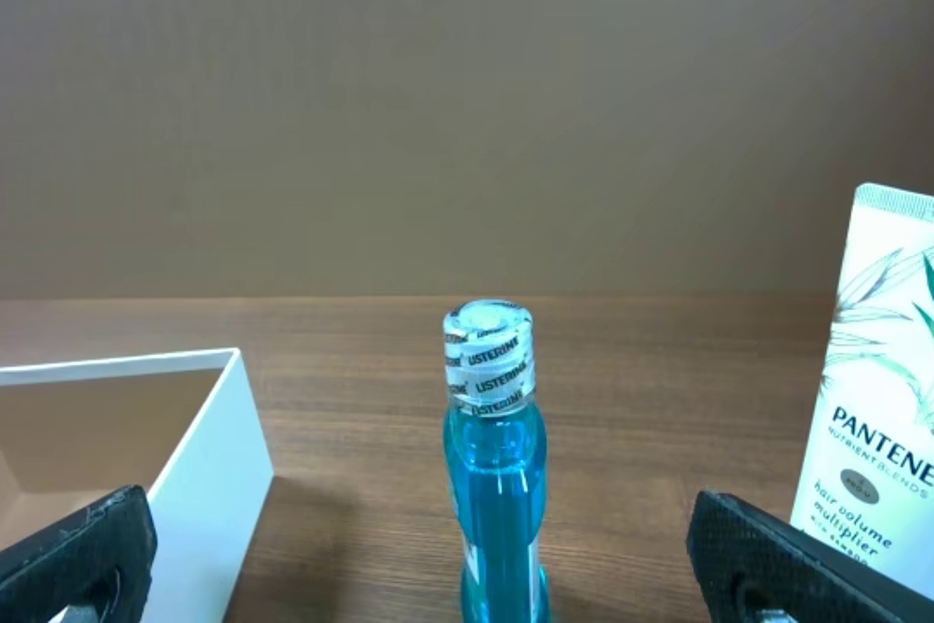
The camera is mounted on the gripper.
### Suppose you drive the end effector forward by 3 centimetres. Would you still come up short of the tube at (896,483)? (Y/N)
Y

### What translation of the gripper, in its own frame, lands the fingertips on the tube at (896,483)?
right 14 centimetres / down 4 centimetres / forward 6 centimetres

